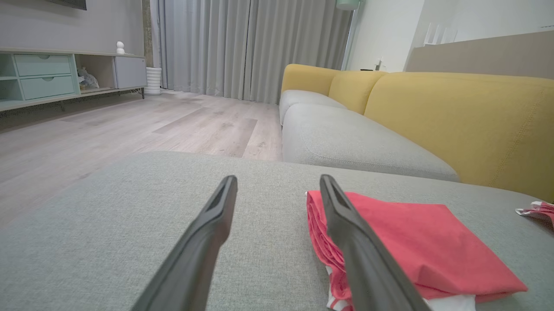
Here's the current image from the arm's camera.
- please estimate depth for pixel (422, 153)
- 756mm
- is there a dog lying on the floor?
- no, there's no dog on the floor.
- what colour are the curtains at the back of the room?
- the curtains are grey.
- Now determine: pixel (349, 223) or the spot at pixel (454, 112), which is farther from the camera?
- the spot at pixel (454, 112)
- From where the camera sits, does pixel (201, 16) lie nearer than pixel (290, 263)? Write 1 for yes and 0 for no.
- 0
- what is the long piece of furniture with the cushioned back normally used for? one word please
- sitting
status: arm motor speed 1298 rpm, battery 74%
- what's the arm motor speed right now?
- the arm motor speed is 1298 rpm.
